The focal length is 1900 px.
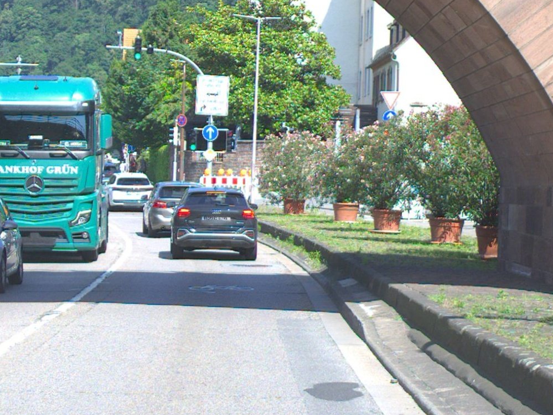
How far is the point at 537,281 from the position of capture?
24.3 metres

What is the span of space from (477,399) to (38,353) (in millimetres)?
5127

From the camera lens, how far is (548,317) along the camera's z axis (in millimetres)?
17829

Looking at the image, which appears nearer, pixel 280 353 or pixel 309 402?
pixel 309 402

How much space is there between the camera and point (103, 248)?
37472 millimetres

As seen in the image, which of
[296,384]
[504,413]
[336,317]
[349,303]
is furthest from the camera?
[349,303]

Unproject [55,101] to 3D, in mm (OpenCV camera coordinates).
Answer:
(-4374, -2077, 37514)

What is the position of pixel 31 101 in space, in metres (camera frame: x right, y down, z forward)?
(-4.86, -2.08, 37.47)

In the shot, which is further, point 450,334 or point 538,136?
point 538,136

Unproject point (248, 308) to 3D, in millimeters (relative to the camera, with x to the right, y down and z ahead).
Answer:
(-355, 1293, 24366)

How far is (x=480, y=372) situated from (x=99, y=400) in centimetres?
303

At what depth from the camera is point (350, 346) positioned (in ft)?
62.5

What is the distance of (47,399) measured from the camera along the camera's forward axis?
13.8 m

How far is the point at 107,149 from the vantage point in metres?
37.4

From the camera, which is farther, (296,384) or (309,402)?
(296,384)

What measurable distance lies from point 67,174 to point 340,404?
77.9 feet

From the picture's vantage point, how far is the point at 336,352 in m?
18.4

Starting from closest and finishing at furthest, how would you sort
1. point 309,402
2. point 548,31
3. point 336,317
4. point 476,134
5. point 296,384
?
point 309,402 < point 296,384 < point 548,31 < point 336,317 < point 476,134

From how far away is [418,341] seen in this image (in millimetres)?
18886

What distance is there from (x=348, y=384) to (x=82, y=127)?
2455cm

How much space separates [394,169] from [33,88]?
1259cm

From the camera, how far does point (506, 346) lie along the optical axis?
14.1 meters

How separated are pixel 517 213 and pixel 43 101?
42.6ft
